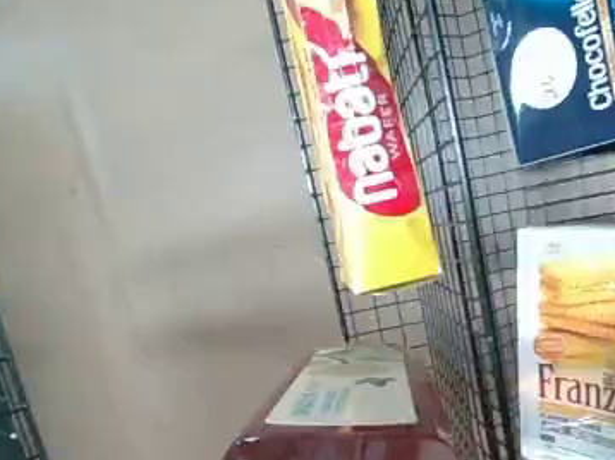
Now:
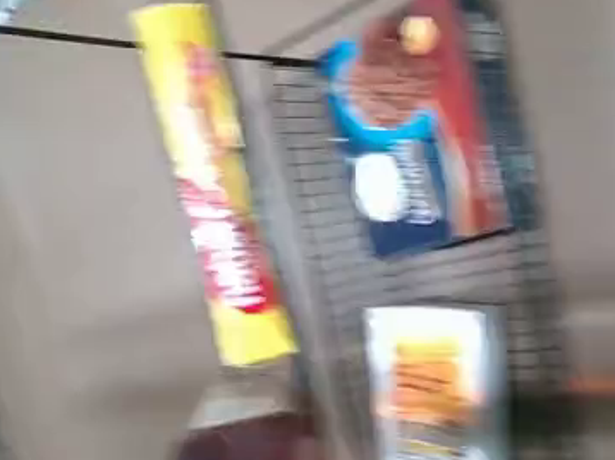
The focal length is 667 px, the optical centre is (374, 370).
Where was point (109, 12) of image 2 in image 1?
out of view
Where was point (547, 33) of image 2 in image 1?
out of view
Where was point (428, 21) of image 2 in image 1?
out of view
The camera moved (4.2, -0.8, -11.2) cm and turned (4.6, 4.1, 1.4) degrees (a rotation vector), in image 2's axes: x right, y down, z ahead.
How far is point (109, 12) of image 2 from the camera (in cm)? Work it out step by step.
Match in image 1: out of view, so can't triangulate
Estimated depth ≈ 74.0 cm
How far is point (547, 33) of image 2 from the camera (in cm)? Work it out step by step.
Match in image 1: out of view, so can't triangulate
Estimated depth ≈ 44.4 cm
